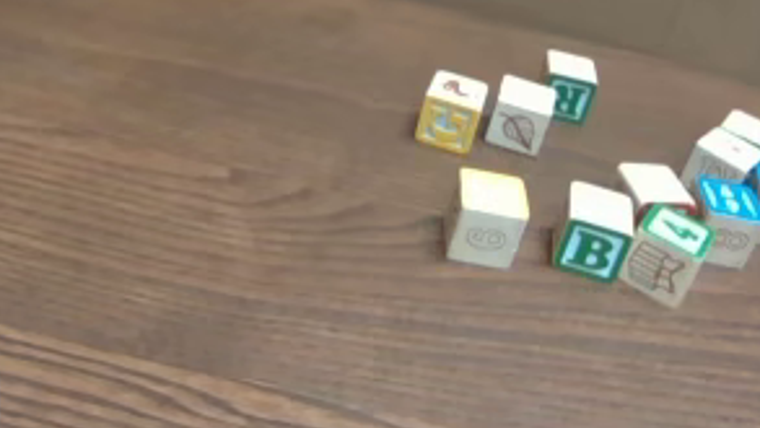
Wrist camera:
To pick up the white cube at (486, 224), how wide is it across? Report lengths in cm. Use a full sentence.
The white cube at (486, 224) is approximately 3.2 centimetres in width.
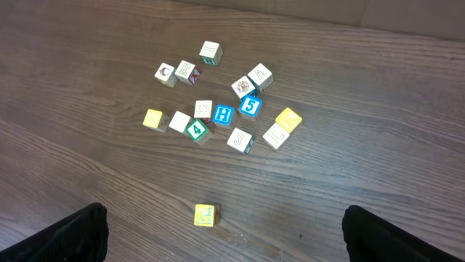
To pick up the yellow cube at (288, 119), how wide is it across? Report lengths in cm. Use a full sentence.
The yellow cube at (288, 119) is approximately 2.9 centimetres in width.
